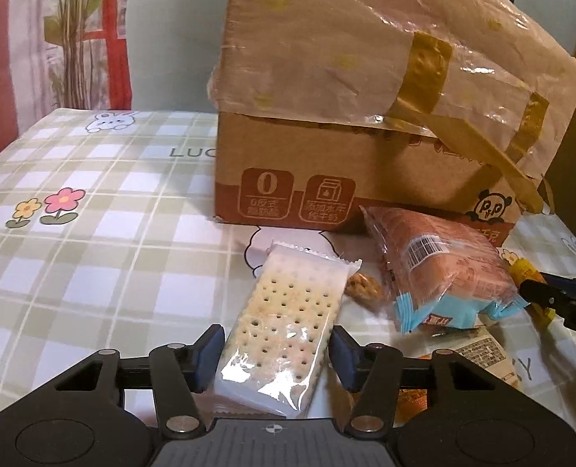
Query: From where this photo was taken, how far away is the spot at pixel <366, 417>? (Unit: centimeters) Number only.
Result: 5.9
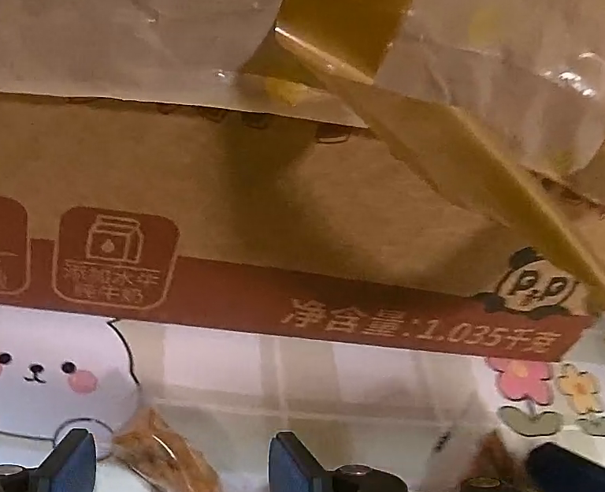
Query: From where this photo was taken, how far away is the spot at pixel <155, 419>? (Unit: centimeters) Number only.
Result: 16.8
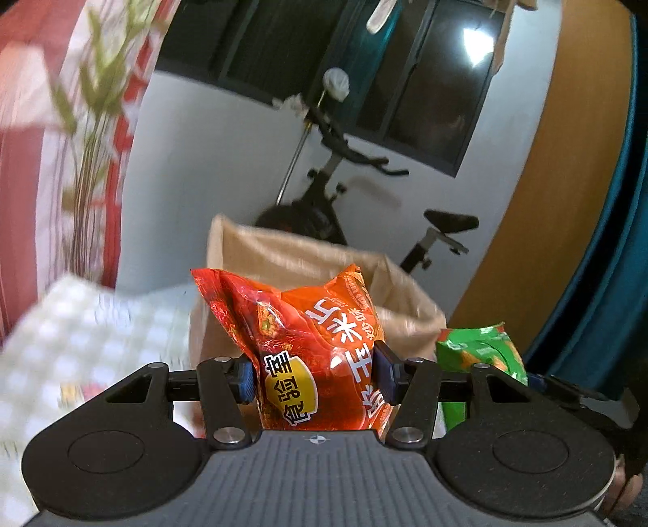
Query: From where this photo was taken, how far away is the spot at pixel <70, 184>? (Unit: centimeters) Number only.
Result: 43.4
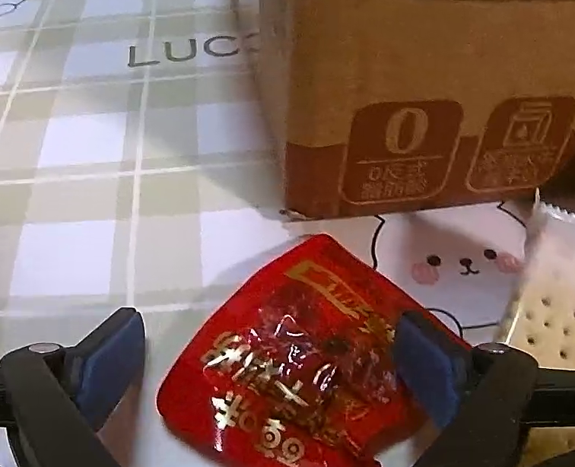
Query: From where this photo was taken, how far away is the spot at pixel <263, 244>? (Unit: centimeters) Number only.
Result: 19.0
